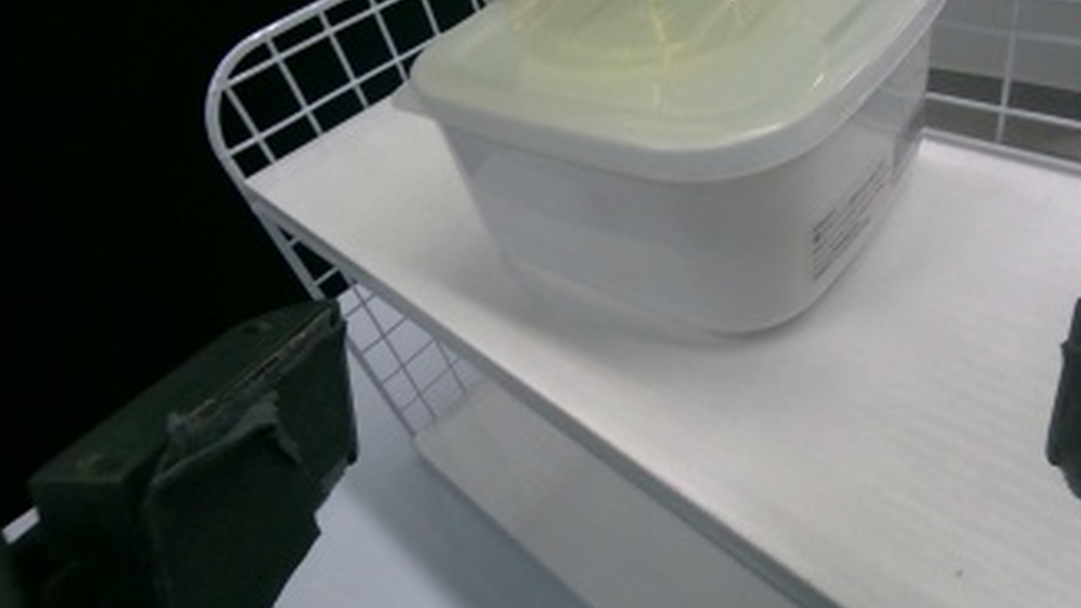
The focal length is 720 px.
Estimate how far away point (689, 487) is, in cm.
15.7
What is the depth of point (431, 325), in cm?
22.2
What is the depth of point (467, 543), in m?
0.388
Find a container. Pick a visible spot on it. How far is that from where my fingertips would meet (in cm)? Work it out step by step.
Where the fingertips would meet: at (693, 335), depth ≈ 11.2 cm
Container: at (682, 176), depth ≈ 14.4 cm
Forward = object depth − fingertip depth = 14.4 − 11.2 = 3.2 cm
Right of the fingertips ≈ 0.1 cm
Down from the fingertips ≈ -3.0 cm
Distance = √(forward² + right² + down²) = √(3.2² + 0.1² + (-3.0)²) = 4.4 cm
